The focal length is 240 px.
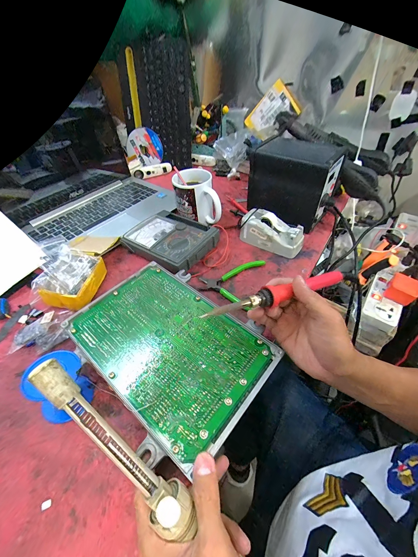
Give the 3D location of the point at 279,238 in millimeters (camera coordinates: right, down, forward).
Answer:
(128, -73, 432)

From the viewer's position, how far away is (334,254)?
624mm

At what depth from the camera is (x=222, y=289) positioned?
0.385 m

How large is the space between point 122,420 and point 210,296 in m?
0.205

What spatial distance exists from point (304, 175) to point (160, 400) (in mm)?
429

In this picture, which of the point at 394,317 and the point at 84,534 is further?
the point at 394,317

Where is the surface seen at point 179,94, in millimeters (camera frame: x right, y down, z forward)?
(-78, -493, 635)

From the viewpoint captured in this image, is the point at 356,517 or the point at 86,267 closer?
the point at 356,517

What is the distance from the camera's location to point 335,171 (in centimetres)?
43.9

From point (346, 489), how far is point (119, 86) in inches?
38.23

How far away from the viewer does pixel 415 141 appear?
57.8 cm

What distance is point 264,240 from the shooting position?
17.45 inches

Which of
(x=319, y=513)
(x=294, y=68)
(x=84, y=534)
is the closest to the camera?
(x=84, y=534)

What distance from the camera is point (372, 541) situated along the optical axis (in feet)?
0.708

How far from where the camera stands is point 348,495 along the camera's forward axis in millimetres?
270

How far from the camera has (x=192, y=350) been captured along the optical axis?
0.955ft

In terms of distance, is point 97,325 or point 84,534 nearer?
point 84,534

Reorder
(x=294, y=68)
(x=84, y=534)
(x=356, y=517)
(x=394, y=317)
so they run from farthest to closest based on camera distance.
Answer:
1. (x=294, y=68)
2. (x=394, y=317)
3. (x=356, y=517)
4. (x=84, y=534)

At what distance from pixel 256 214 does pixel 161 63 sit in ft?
1.685

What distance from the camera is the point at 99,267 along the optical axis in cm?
40.5

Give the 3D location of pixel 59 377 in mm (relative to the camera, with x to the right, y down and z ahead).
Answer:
(-114, 76, 181)

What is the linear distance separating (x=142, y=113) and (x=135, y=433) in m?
0.768

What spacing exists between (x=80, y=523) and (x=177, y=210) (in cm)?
48.3
